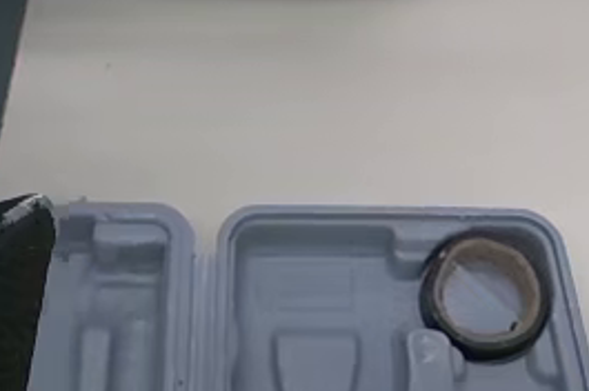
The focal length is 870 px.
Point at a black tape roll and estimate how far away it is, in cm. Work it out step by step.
Position in the image: (476, 247)
Endpoints: (437, 249), (533, 345)
Span in the image = √((533 − 437)² + (345 − 249)²) = 136 px
Actual span ≈ 4.4 cm
Distance from the camera = focal length × actual span / span in the image = 870 × 4.4 / 136 = 28.1 cm
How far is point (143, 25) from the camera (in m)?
0.374
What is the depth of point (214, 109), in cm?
35.0
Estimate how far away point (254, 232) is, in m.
0.303
